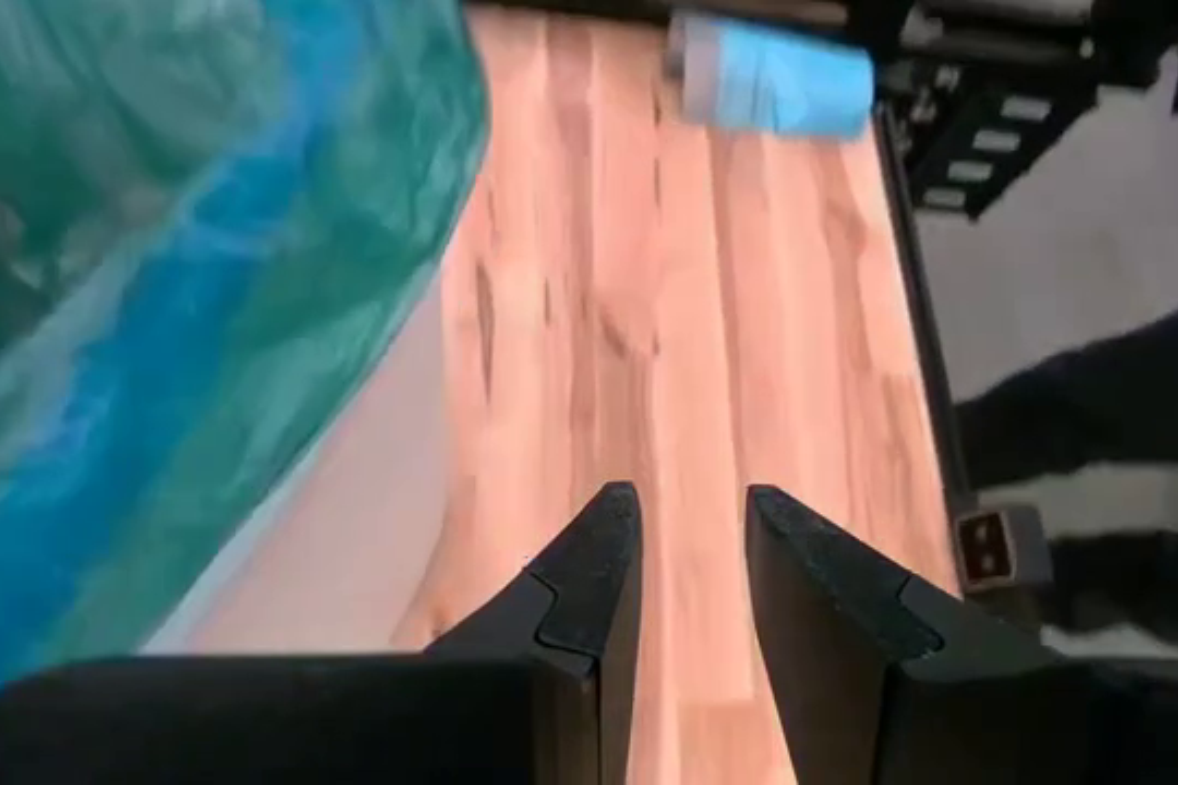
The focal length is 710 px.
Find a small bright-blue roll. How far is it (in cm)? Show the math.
Location: (775, 79)
Endpoints: (665, 62), (874, 84)
Size in the image = sqrt((874 - 665)**2 + (84 - 62)**2) = 210 px
True size ~ 16.3 cm
Distance from the camera = focal length * true size / size in the image = 710 * 16.3 / 210 = 55.1 cm
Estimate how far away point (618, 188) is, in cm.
50.6
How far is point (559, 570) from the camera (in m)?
0.075
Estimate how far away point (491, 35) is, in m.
0.540
